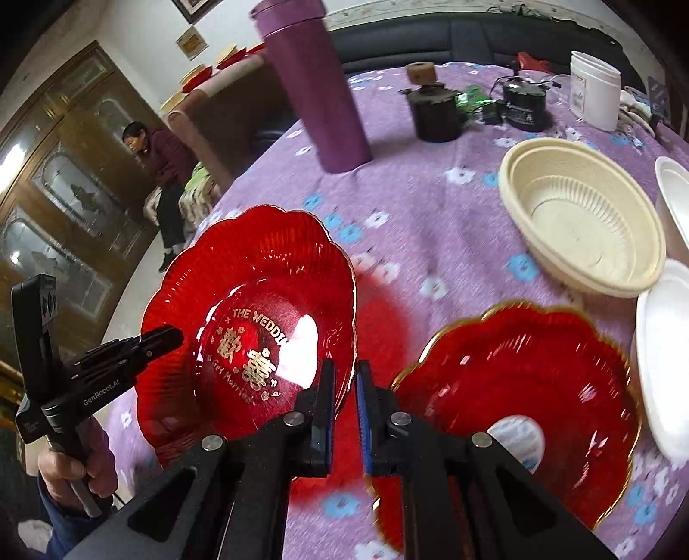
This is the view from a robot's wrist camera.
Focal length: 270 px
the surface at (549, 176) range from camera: 6.2 in.
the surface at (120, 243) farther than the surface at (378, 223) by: 68.8 in.
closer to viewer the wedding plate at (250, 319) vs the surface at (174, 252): The wedding plate at (250, 319).
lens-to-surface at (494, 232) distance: 7.3 in.
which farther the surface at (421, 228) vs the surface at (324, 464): The surface at (421, 228).
